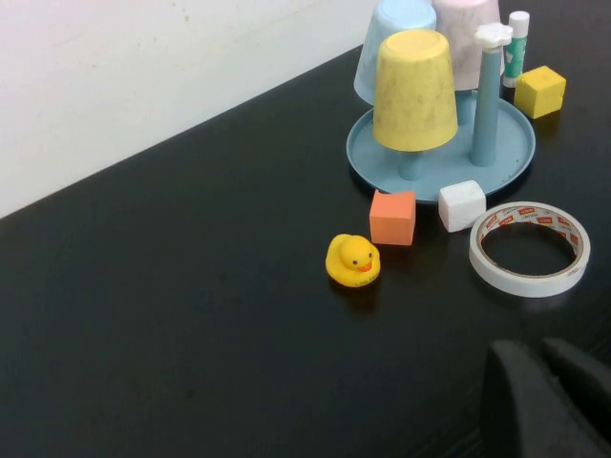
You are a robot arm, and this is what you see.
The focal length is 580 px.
Please report the distance between the lens and point (335, 355). 458 millimetres
Is point (387, 239) farther from the camera than point (12, 203), or is it the other way around? point (12, 203)
depth of point (298, 179) 625 millimetres
Measure how far point (335, 355) and point (509, 232) are from each other. 203 millimetres
Check whether the distance from the camera to point (164, 323) exceeds 230 millimetres. yes
Estimate depth: point (53, 38). 585 millimetres
If you stretched a string from point (164, 323) straight to point (387, 239), how long would it be? 212 millimetres
